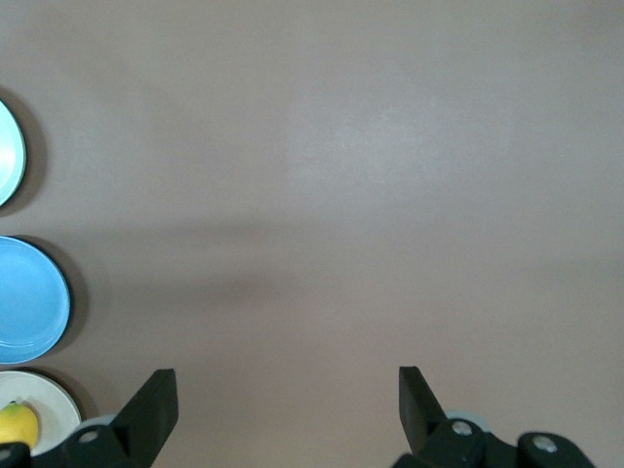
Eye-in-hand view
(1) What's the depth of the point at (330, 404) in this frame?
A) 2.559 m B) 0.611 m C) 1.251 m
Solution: B
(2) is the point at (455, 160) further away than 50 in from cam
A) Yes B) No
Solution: B
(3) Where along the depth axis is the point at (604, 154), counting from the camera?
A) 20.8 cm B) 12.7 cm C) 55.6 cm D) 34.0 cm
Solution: C
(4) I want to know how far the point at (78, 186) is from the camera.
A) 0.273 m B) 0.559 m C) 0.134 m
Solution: B
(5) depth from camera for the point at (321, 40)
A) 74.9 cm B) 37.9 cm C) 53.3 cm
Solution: C
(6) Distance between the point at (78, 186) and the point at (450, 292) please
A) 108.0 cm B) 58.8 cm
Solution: B
